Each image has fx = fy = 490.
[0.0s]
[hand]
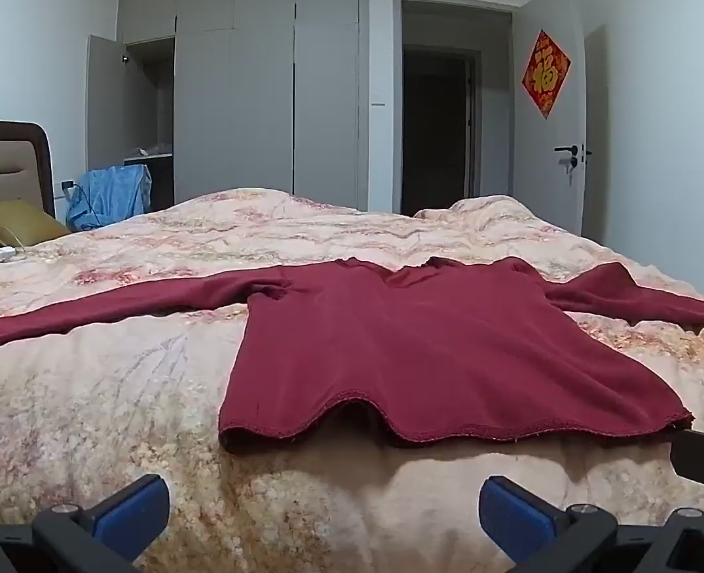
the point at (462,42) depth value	3.94m
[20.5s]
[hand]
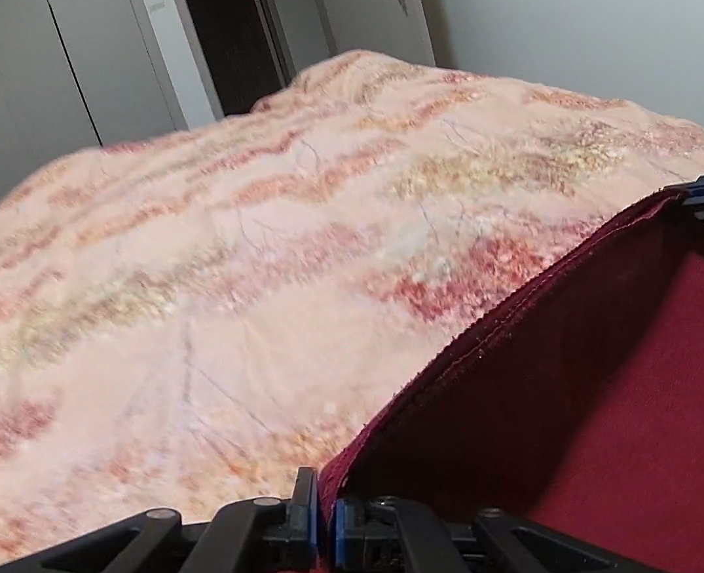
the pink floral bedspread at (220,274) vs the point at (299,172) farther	the point at (299,172)
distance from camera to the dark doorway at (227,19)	3.65m
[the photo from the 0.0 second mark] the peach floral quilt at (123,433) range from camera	0.31m
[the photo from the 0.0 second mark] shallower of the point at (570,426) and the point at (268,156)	the point at (570,426)
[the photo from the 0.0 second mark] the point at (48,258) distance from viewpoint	0.88m
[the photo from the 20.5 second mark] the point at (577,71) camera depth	1.76m
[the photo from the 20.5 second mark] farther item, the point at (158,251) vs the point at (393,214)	the point at (158,251)
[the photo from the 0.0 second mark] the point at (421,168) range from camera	4.59m
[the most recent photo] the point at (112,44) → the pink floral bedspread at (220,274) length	2.42m
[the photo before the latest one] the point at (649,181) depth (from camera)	2.17m
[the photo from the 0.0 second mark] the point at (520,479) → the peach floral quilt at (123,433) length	0.27m
